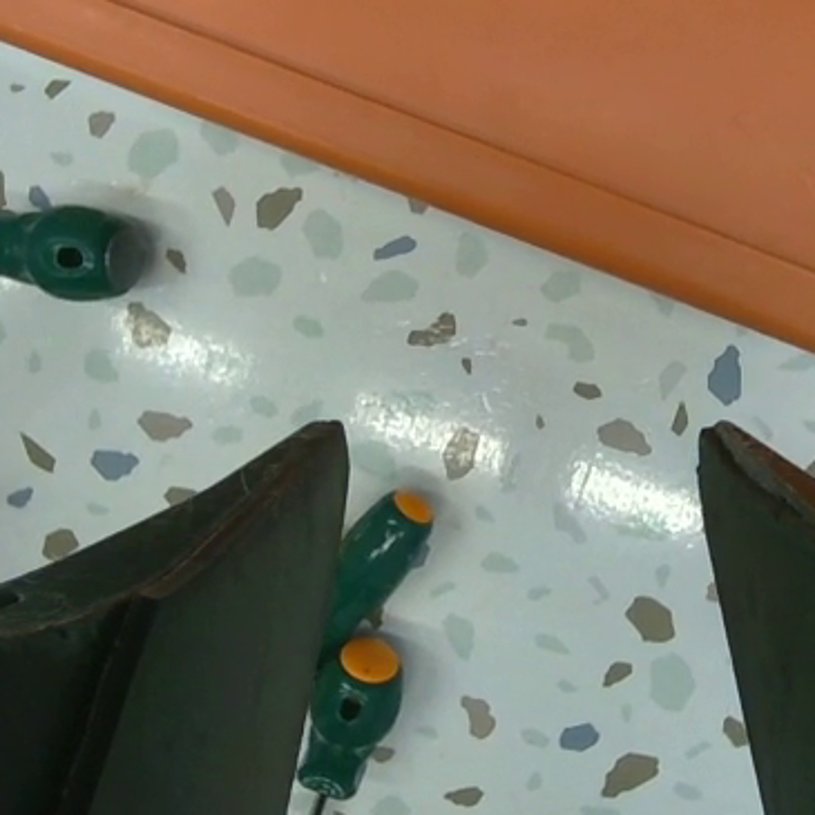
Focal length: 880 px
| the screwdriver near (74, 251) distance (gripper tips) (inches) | 9 |
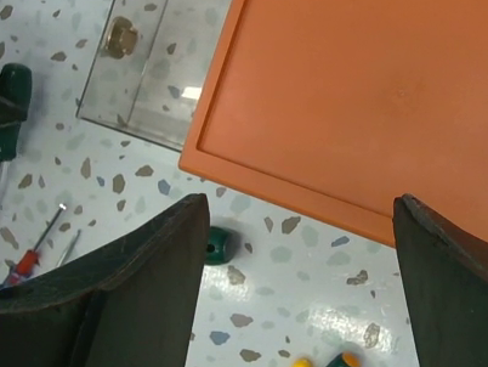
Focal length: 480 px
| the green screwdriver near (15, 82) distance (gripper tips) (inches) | 17 |
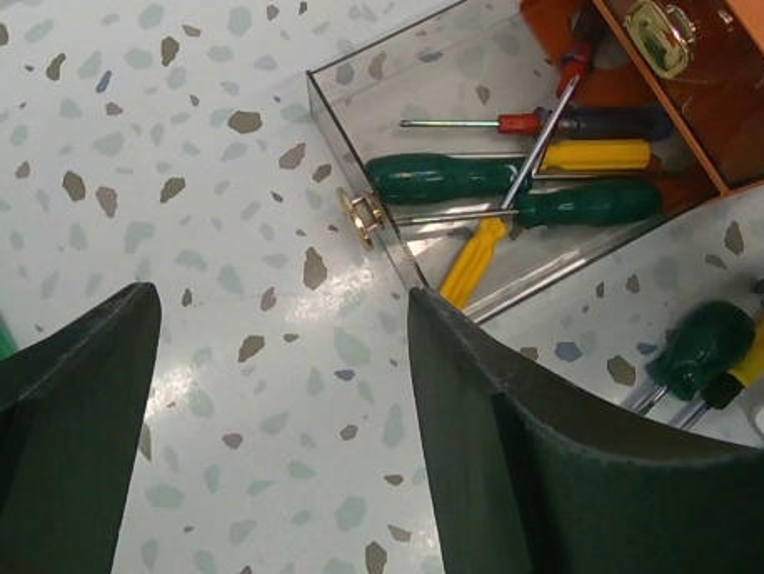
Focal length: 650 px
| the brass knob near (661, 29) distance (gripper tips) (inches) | 10 |
